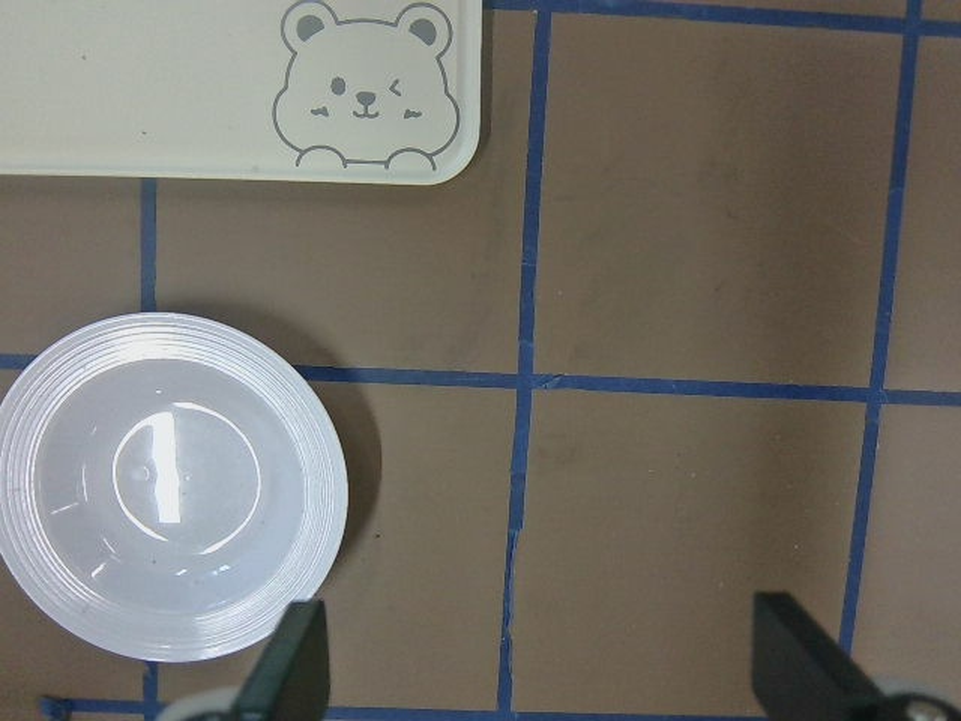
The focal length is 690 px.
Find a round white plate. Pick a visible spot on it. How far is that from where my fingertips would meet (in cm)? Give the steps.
Where the fingertips would meet: pixel (536, 616), depth ≈ 16.0 cm
Round white plate: pixel (174, 476), depth ≈ 45.8 cm
Forward = object depth - fingertip depth = 45.8 - 16.0 = 29.8 cm
Right of the fingertips ≈ -21.9 cm
Down from the fingertips ≈ 2.0 cm
Straight-line distance = √(forward² + right² + down²) = √(29.8² + (-21.9)² + 2.0²) = 37.0 cm
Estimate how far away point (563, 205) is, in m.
0.45
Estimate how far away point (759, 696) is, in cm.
14.5
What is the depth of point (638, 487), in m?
0.47
